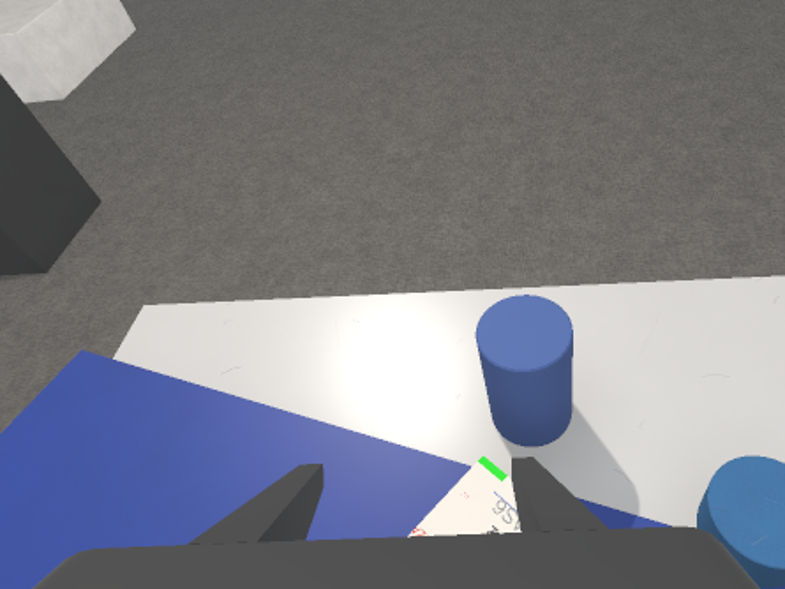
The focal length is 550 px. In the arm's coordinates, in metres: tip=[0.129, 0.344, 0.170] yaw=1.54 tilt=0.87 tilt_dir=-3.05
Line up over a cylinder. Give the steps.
Cylinder: at (528, 367)
Where the gripper would land if lowered straight down: (461, 562)
Error right in the picture ≈ 0.035 m
Error up in the picture ≈ 0.057 m
Picture right, in the arm's axes = (cos(yaw), sin(yaw)) = (cos(1.54), sin(1.54)) = (0.031, 1.000)
Picture up, in the arm's axes = (-sin(yaw), cos(yaw)) = (-1.000, 0.031)
Move = error right · picture right + error up · picture up = 0.035 · (0.031, 1.000) + 0.057 · (-1.000, 0.031) = (-0.056, 0.037) m
New position = tip + move = (0.129, 0.344) + (-0.056, 0.037) = (0.073, 0.381) m
Distance to move = √((-0.056)² + 0.037²) = 0.067 m
Lined up before the move (within 0.02 m)? 0.067 ≥ 0.02, so no
